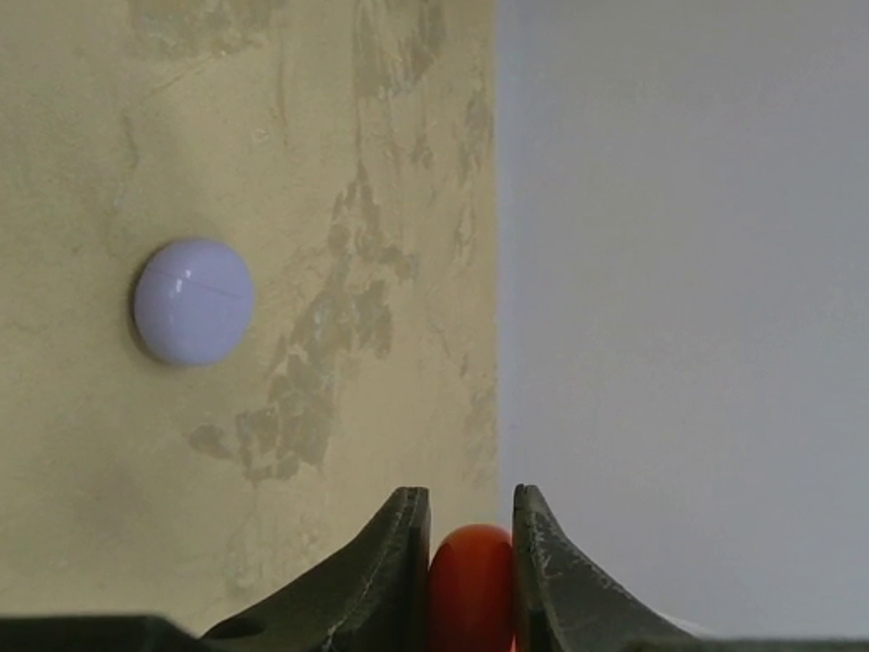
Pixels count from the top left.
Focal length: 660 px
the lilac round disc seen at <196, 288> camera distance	0.24 meters
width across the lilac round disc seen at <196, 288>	0.05 meters
